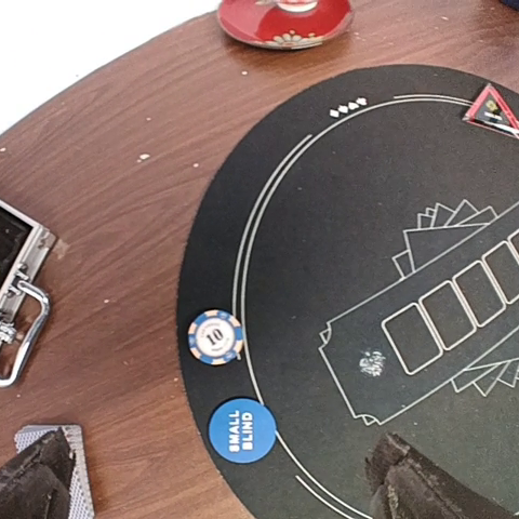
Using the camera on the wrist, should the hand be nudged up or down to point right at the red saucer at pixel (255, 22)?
Up.
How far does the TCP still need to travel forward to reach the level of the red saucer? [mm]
380 mm.
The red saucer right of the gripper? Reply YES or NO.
YES.
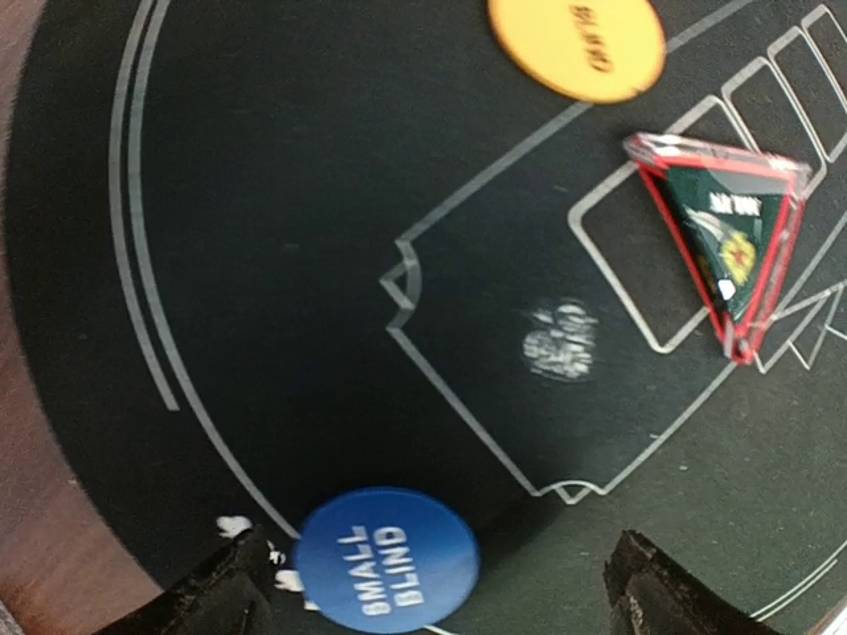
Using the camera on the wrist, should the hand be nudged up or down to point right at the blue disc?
Down.
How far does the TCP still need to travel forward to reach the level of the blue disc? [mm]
8 mm.
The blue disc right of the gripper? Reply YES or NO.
NO.
